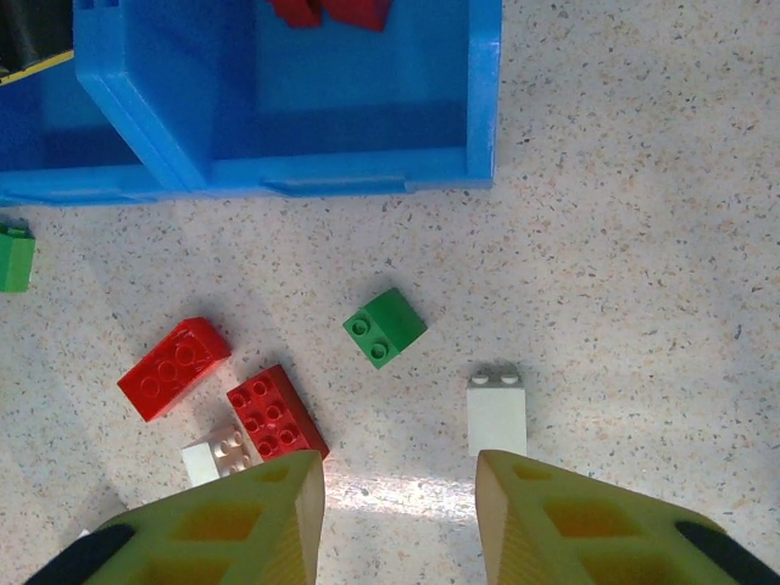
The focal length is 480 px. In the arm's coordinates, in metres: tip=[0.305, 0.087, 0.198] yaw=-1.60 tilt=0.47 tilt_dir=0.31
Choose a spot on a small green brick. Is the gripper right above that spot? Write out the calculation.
Small green brick: at (385, 326)
Where the gripper would land: (450, 350)
Offset right in the picture ~ -0.032 m
Offset up in the picture ~ 0.016 m
Picture right, in the arm's axes = (cos(yaw), sin(yaw)) = (cos(-1.60), sin(-1.60)) = (-0.029, -1.000)
Picture up, in the arm's axes = (-sin(yaw), cos(yaw)) = (1.000, -0.029)
Move = offset right * picture right + offset up * picture up = -0.032 * (-0.029, -1.000) + 0.016 * (1.000, -0.029) = (0.017, 0.032) m
Target = tip + move = (0.305, 0.087) + (0.017, 0.032) = (0.322, 0.119) m
Length of the move = sqrt(0.017**2 + 0.032**2) = 0.036 m
Lined up (within 0.02 m)? 0.036 >= 0.02, so no
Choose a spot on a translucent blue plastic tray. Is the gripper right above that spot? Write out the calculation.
Translucent blue plastic tray: at (228, 102)
Where the gripper would land: (450, 350)
Offset right in the picture ~ -0.111 m
Offset up in the picture ~ 0.135 m
Picture right, in the arm's axes = (cos(yaw), sin(yaw)) = (cos(-1.60), sin(-1.60)) = (-0.029, -1.000)
Picture up, in the arm's axes = (-sin(yaw), cos(yaw)) = (1.000, -0.029)
Move = offset right * picture right + offset up * picture up = -0.111 * (-0.029, -1.000) + 0.135 * (1.000, -0.029) = (0.138, 0.107) m
Target = tip + move = (0.305, 0.087) + (0.138, 0.107) = (0.443, 0.194) m
Length of the move = sqrt(0.138**2 + 0.107**2) = 0.175 m
Lined up (within 0.02 m)? 0.175 >= 0.02, so no
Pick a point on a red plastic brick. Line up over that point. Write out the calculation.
Red plastic brick: at (193, 350)
Where the gripper would land: (450, 350)
Offset right in the picture ~ -0.151 m
Offset up in the picture ~ 0.002 m
Picture right, in the arm's axes = (cos(yaw), sin(yaw)) = (cos(-1.60), sin(-1.60)) = (-0.029, -1.000)
Picture up, in the arm's axes = (-sin(yaw), cos(yaw)) = (1.000, -0.029)
Move = offset right * picture right + offset up * picture up = -0.151 * (-0.029, -1.000) + 0.002 * (1.000, -0.029) = (0.006, 0.151) m
Target = tip + move = (0.305, 0.087) + (0.006, 0.151) = (0.311, 0.238) m
Length of the move = sqrt(0.006**2 + 0.151**2) = 0.151 m
Lined up before moving (within 0.02 m)? 0.151 >= 0.02, so no
